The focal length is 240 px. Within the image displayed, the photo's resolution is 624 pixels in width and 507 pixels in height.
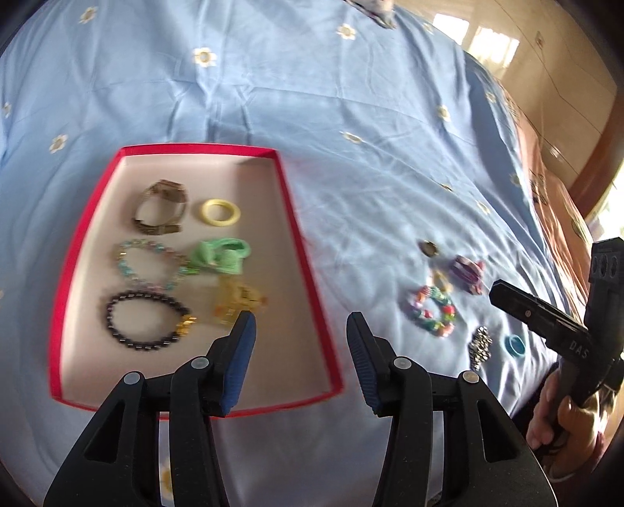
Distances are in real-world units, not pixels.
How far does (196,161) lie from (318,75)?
0.333m

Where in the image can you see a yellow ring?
(220, 210)

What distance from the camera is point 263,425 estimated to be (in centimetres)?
13.6

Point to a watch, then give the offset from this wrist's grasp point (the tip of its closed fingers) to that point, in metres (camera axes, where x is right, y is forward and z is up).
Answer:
(161, 208), offset (-0.145, 0.087, 0.085)

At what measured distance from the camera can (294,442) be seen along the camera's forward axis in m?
0.132

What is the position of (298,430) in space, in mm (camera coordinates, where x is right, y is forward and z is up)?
(-1, 139, -124)

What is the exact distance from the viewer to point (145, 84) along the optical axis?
27.9cm

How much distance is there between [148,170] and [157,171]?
15 mm

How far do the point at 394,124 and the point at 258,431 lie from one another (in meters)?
0.584

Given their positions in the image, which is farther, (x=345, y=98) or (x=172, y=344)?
(x=345, y=98)

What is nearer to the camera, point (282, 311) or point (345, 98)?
point (282, 311)

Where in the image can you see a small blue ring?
(514, 345)

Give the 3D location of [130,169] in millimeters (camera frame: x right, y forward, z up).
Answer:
(-214, 233, 110)

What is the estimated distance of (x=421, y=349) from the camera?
0.627 ft

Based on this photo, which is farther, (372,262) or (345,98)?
(345,98)

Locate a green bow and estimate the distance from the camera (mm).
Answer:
[220,256], 190 mm

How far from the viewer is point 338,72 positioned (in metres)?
0.403

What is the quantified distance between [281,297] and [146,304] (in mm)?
114

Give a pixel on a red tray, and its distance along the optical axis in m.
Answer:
(309, 282), 0.196 m

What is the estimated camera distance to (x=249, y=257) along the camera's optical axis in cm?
21.4

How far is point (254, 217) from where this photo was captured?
0.804 feet

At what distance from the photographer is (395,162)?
0.386m
